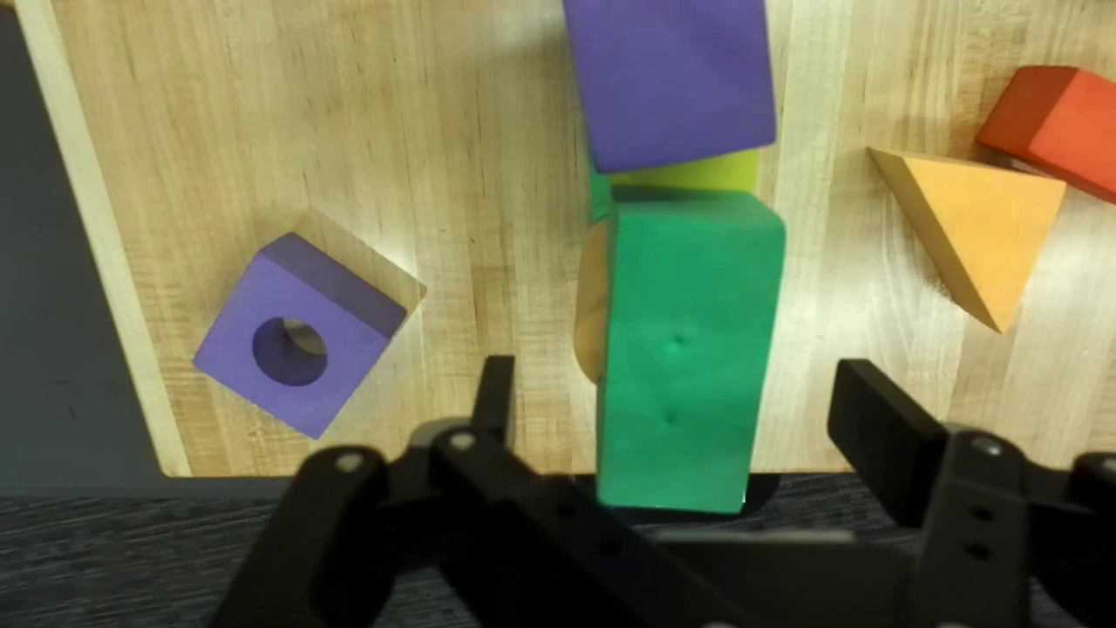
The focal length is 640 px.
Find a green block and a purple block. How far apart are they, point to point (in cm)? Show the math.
Green block: at (695, 242), depth ≈ 13.7 cm
Purple block: at (296, 284), depth ≈ 30.8 cm
Gap in the image plane ≈ 15.5 cm
Depth gap = 30.8 - 13.7 = 17.1 cm
Distance = √(gap in the image plane² + depth gap²) = √(15.5² + 17.1²) = 23.1 cm
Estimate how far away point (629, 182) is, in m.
0.17
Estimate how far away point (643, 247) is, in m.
0.14
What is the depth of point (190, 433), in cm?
38.9
